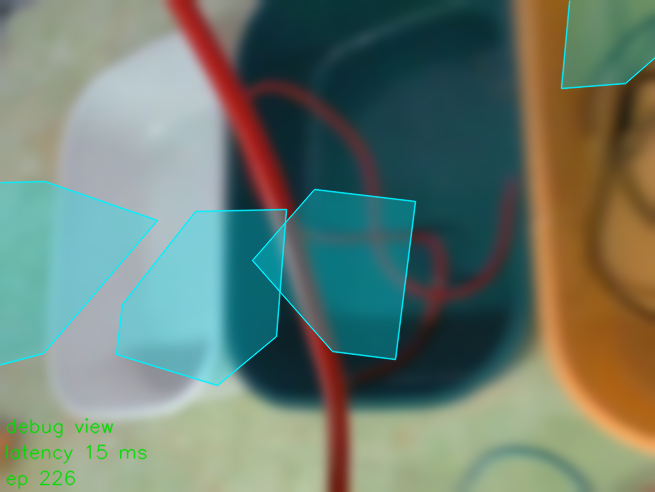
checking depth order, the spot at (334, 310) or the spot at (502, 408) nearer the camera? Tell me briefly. Looks like the spot at (502, 408).
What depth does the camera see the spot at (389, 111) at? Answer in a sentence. The spot at (389, 111) sits about 37.2cm away.
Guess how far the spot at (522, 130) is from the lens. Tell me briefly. 25.6cm, roughly.
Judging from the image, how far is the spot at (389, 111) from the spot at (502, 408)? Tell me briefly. Somewhere around 18.4cm.
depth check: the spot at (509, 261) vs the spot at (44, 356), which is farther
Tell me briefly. Looks like the spot at (44, 356).
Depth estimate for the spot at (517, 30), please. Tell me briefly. Approximately 26.6cm.
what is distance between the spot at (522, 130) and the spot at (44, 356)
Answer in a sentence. It comes to 44.9cm.
